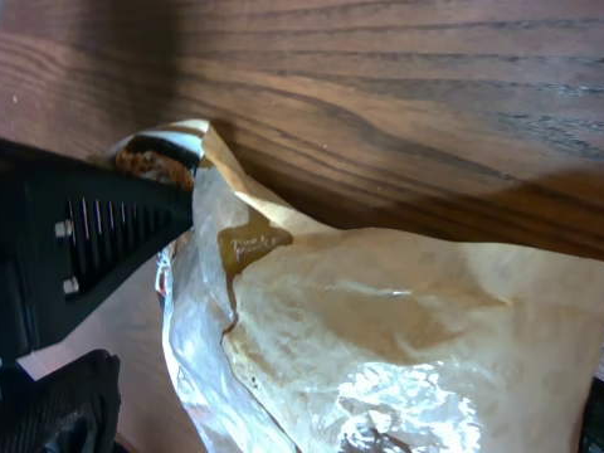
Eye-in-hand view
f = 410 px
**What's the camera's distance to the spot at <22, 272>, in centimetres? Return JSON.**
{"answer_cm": 12.6}

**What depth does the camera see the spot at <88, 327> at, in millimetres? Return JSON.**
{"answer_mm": 356}

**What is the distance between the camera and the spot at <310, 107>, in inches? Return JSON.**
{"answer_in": 5.4}

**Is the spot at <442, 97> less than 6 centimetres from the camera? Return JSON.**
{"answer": false}

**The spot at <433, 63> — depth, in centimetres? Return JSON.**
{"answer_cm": 10.7}

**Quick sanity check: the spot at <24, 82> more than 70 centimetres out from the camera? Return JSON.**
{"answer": false}

